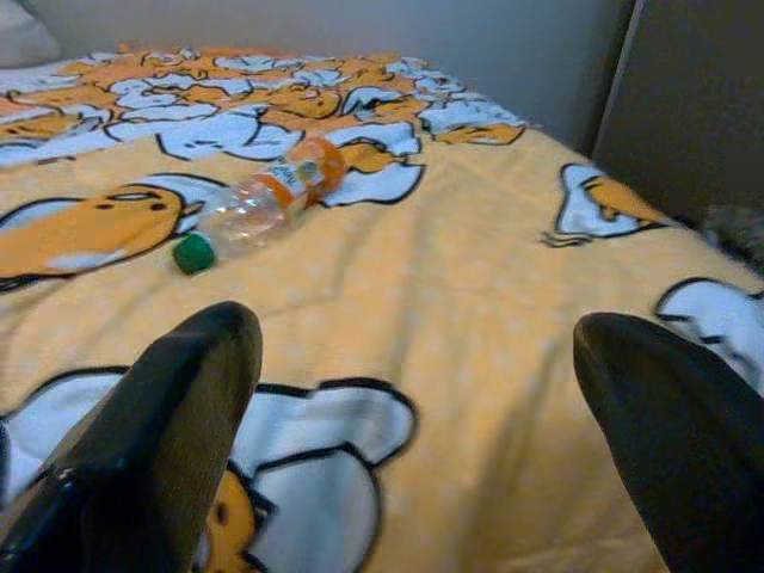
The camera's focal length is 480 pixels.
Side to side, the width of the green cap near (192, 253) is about 2.6cm.
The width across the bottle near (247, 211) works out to 5.1cm.
